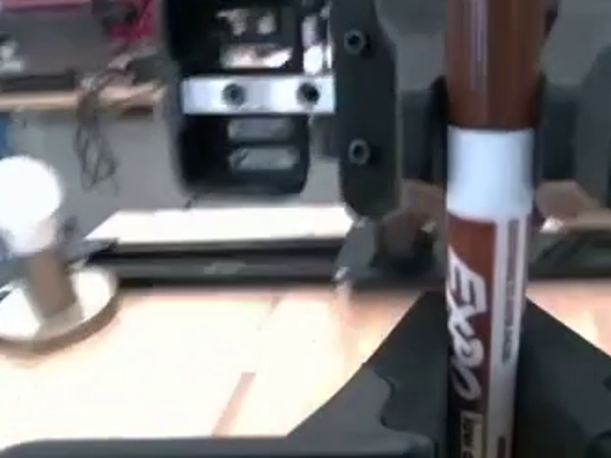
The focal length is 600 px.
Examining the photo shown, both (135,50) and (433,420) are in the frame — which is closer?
(433,420)

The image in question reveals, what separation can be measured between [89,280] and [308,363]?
0.255 meters

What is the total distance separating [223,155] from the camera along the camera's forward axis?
0.175 metres

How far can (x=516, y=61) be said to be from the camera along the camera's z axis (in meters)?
0.066

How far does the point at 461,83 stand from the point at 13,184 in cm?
52.2

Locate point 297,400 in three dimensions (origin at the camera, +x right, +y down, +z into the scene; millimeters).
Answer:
(-4, 124, 443)

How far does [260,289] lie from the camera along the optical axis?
59.3 centimetres

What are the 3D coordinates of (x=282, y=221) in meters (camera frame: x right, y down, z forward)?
(-0.023, -0.008, 0.698)

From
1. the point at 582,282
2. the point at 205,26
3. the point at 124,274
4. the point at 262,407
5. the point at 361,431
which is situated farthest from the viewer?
the point at 124,274

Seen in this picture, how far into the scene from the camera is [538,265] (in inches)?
20.45

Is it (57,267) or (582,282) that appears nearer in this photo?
(582,282)

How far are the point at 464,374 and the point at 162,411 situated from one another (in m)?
0.415

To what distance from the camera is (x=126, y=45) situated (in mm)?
2128

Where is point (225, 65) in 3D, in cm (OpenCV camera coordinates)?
(-2.0, -4.3, 16.4)

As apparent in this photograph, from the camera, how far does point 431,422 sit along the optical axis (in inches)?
2.42

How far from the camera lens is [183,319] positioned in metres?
0.569

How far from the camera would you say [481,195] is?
0.072 metres

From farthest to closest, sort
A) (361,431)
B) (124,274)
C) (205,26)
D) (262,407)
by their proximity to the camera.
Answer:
(124,274) → (262,407) → (205,26) → (361,431)

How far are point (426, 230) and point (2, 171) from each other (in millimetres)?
353

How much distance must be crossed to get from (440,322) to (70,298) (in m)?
0.548

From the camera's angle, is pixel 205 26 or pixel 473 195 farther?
pixel 205 26

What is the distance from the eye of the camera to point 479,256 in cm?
7.4
